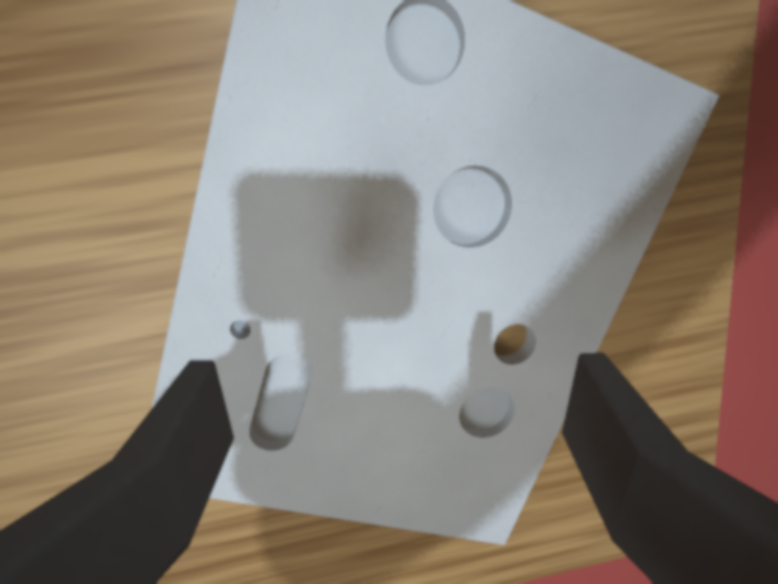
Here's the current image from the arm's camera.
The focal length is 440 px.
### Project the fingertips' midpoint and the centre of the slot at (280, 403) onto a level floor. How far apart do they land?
4.8 cm

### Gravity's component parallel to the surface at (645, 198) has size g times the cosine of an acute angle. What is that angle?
90°

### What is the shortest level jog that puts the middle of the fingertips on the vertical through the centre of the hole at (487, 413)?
6.3 cm

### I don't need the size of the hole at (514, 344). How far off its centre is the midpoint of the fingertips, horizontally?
5.6 cm

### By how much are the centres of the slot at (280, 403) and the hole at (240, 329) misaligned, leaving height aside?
3.1 cm

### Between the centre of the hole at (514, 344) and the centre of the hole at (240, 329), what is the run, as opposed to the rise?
9.7 cm

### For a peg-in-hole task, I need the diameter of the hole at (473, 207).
2.7 cm

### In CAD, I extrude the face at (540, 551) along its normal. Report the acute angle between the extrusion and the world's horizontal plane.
90°

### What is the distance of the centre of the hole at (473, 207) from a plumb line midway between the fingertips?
4.7 cm

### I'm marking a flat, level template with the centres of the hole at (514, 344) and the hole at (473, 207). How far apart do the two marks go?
5.3 cm

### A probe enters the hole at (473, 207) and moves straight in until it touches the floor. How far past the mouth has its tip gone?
0.7 cm

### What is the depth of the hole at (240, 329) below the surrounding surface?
0.5 cm

